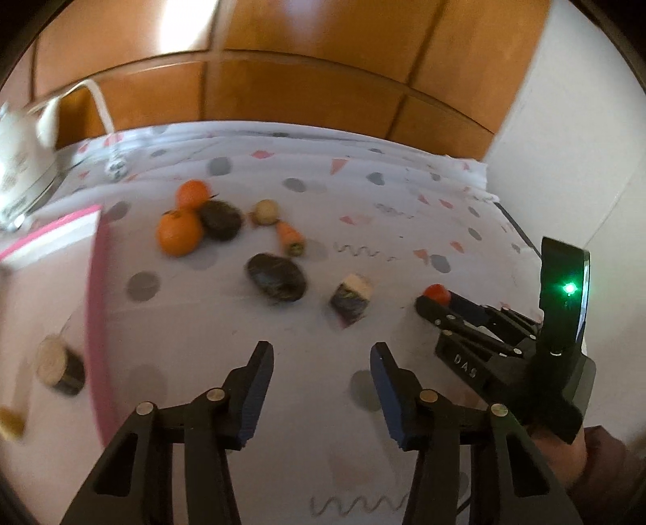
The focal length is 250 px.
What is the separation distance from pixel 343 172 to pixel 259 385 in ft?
1.042

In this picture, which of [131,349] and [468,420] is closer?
[468,420]

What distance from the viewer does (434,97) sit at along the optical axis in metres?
0.402

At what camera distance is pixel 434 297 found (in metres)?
0.212

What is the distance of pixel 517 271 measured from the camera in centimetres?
33.5

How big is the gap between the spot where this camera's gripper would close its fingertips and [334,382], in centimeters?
4.3

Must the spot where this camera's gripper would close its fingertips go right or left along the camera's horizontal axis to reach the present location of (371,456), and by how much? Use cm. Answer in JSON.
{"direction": "right", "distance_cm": 3.2}

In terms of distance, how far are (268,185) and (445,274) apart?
9.34 inches

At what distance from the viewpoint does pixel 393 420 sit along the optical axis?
0.075 m

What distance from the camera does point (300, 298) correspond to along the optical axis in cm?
19.4

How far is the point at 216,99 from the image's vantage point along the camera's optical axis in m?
0.311

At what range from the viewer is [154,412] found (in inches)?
2.45

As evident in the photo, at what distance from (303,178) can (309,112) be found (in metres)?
0.195

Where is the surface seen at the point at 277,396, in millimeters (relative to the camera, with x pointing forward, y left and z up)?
(141, 27, -72)

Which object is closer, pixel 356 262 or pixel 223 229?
pixel 223 229

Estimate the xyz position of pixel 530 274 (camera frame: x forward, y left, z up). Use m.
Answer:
(0.351, -0.405, 0.014)

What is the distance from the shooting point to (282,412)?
0.135 m

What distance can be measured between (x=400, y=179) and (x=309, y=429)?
1.251 ft

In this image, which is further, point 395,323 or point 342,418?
point 395,323

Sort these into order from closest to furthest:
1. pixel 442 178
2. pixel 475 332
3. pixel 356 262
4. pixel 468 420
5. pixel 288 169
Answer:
1. pixel 468 420
2. pixel 475 332
3. pixel 356 262
4. pixel 288 169
5. pixel 442 178

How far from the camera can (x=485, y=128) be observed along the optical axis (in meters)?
0.494

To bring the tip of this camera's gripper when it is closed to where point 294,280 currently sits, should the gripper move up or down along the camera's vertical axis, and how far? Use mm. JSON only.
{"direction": "up", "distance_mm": 36}

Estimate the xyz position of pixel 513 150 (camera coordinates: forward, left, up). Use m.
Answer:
(0.486, -0.569, 0.386)

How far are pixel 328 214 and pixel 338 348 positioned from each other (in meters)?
0.162

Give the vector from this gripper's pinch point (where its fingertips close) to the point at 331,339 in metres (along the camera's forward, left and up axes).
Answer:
(0.047, -0.008, -0.008)

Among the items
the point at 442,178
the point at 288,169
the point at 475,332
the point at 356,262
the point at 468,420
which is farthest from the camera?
the point at 442,178

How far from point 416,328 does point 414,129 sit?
0.491 m
